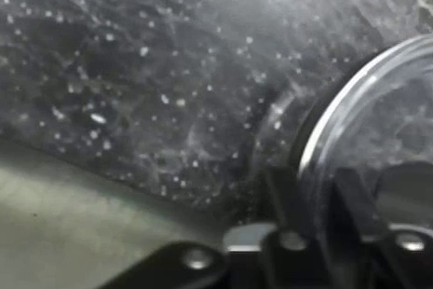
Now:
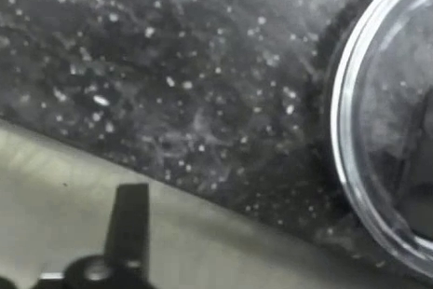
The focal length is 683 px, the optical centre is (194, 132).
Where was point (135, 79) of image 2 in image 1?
[131, 97]
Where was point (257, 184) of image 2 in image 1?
[247, 197]
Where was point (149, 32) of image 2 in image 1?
[144, 51]
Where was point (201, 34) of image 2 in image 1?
[193, 53]
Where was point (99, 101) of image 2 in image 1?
[96, 119]
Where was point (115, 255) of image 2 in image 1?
on the gripper
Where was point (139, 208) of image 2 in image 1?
on the gripper
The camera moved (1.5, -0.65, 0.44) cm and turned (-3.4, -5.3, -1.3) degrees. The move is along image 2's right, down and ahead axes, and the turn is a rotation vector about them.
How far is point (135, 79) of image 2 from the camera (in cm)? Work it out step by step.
Match in image 1: (131, 97)
Lens distortion: small
With the camera's turn undone = (131, 97) rotated by (3.4, 5.3, 1.3) degrees = (195, 56)
Parallax in x = 195 - 135 = 60 px
Pixels from centre = 195 - 194 = 1 px
Depth = (focal length * move right - pixels from centre * move ahead) / parallax = (683 * 1.5 - 1 * 0.44) / 60 = (1024.5 - 0.44) / 60 = 1024.06 / 60 = 17.1 cm
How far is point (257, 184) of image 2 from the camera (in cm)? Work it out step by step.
Match in image 1: (247, 197)
Lens distortion: small
With the camera's turn undone = (247, 197) rotated by (3.4, 5.3, 1.3) degrees = (310, 159)
Parallax in x = 310 - 257 = 53 px
Pixels from centre = 310 - 194 = 116 px
Depth = (focal length * move right - pixels from centre * move ahead) / parallax = (683 * 1.5 - 116 * 0.44) / 53 = (1024.5 - 51.04) / 53 = 973.46 / 53 = 18.4 cm
